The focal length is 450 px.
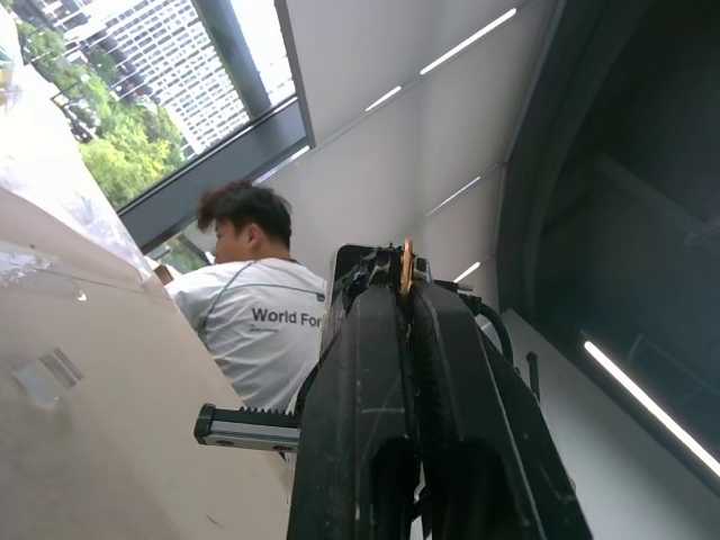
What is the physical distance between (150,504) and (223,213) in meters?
0.84

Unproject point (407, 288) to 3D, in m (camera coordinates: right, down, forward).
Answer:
(0.010, 0.004, 0.092)

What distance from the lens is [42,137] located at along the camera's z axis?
0.55 meters

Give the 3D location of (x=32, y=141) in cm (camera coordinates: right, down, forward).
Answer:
(-38.5, -15.2, 51.5)

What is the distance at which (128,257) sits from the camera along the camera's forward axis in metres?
0.60

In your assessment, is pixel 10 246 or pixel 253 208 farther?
pixel 253 208

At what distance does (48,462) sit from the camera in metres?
0.25

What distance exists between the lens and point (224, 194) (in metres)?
1.09

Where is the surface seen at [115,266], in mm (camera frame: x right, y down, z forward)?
(-300, -4, 543)

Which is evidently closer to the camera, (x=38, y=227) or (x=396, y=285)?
(x=396, y=285)

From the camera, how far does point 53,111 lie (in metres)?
0.65

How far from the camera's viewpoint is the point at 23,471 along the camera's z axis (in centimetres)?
23.1

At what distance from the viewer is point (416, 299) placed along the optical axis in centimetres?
8.5

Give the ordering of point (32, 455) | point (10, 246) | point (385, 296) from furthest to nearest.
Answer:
point (10, 246) → point (32, 455) → point (385, 296)

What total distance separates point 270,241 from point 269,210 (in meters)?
0.07

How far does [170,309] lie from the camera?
2.076ft

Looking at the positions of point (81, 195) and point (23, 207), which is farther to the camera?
point (81, 195)

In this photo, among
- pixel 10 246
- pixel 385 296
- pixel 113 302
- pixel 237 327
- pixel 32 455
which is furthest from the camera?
pixel 237 327

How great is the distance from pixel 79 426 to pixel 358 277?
0.915ft

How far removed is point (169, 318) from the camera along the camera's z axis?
60.5 cm

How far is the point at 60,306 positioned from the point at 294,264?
736 millimetres

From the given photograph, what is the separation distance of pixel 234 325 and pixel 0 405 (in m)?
0.72

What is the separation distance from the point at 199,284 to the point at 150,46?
132.3 centimetres
